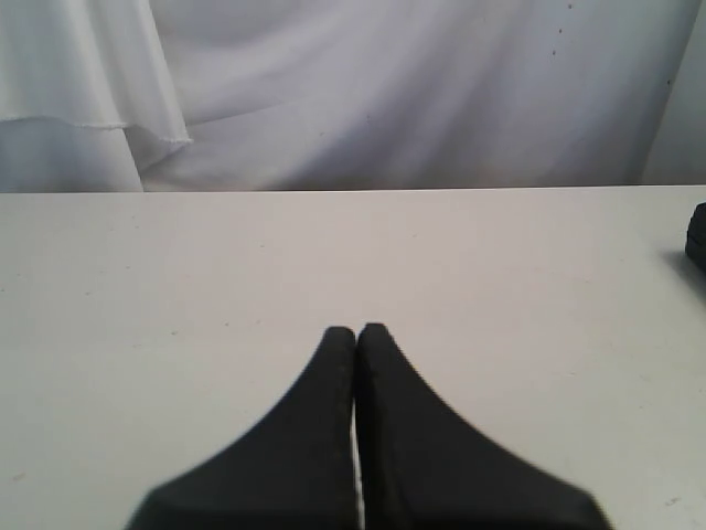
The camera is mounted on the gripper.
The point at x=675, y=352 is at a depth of 0.41 metres.
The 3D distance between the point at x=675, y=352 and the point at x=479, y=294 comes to 0.15 metres.
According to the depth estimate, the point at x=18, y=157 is 0.78 metres from the camera.
